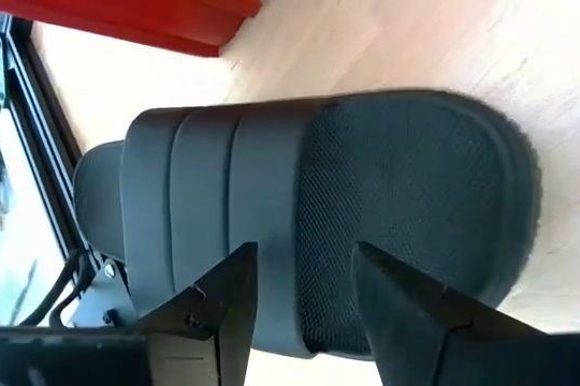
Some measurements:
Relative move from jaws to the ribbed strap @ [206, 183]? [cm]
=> 3.0 left, 1.8 up, 2.0 forward
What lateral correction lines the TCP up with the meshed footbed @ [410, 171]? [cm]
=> 3.6 right
